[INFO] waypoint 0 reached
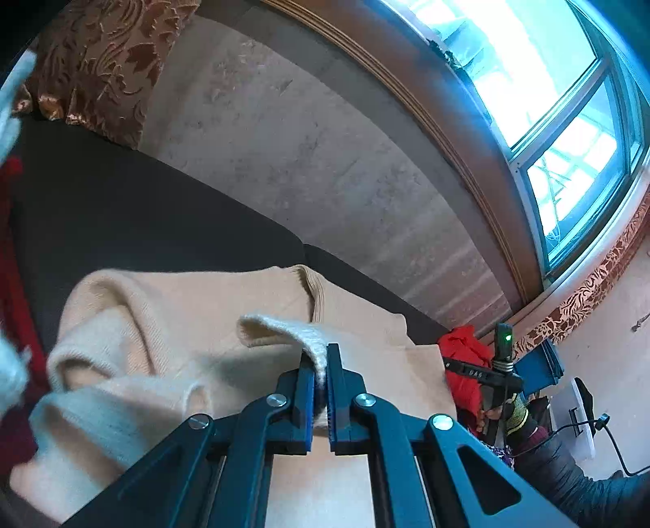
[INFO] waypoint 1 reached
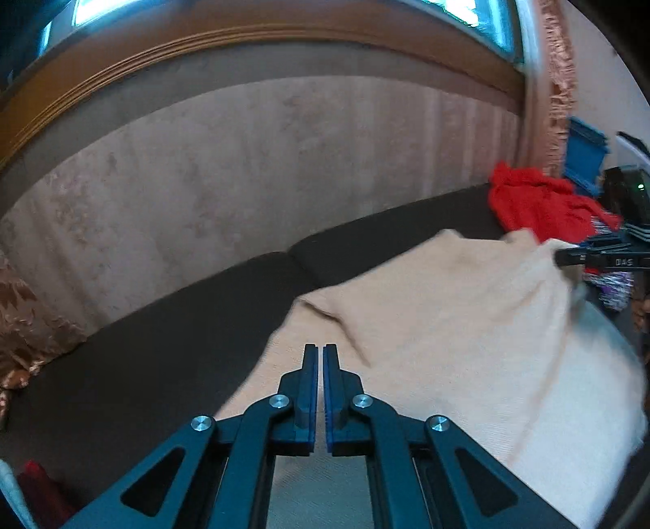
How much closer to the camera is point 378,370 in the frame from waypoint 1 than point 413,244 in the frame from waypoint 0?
37.1 cm

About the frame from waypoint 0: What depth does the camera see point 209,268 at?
28.5 cm

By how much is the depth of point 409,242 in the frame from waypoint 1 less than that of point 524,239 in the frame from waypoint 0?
20.7 cm

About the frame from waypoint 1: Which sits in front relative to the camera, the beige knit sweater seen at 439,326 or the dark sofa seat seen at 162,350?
The beige knit sweater

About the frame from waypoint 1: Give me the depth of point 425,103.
36.4 cm

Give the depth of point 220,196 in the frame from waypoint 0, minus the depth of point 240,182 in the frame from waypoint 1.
6.3 cm

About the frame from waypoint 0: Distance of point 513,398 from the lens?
25.7 cm

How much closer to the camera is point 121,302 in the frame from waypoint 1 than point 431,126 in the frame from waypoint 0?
5.7 cm

